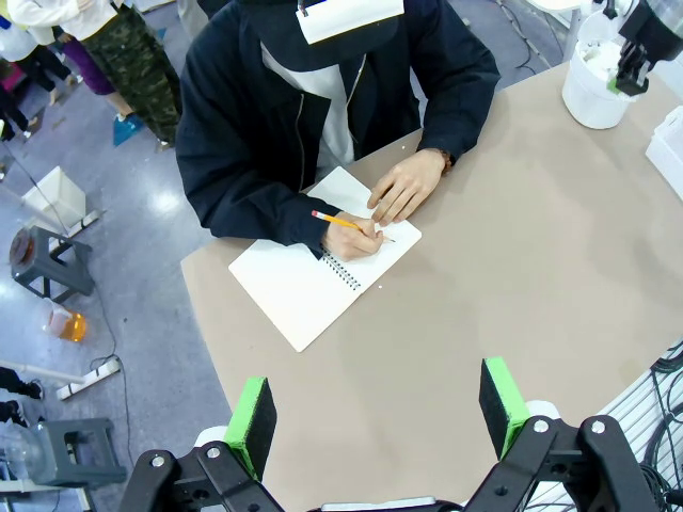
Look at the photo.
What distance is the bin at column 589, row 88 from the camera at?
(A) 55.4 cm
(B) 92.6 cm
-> A
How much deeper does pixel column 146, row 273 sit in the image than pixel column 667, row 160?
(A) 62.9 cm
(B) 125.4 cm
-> B
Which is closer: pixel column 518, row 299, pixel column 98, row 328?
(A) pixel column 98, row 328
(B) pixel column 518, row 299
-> B
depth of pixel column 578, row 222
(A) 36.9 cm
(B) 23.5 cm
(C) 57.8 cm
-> C
